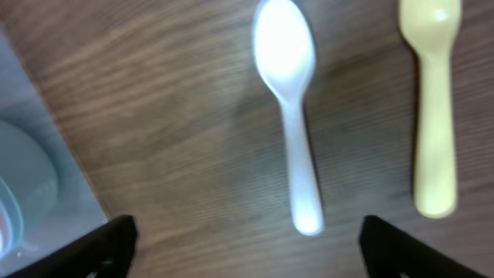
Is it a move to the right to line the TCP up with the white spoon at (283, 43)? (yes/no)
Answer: Yes
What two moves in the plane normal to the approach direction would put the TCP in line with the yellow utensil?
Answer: Right: 9.0 centimeters; up: 7.5 centimeters
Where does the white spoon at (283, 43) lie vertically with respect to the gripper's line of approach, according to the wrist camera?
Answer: Up: 6.1 centimeters
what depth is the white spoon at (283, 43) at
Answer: Approximately 14.1 centimeters
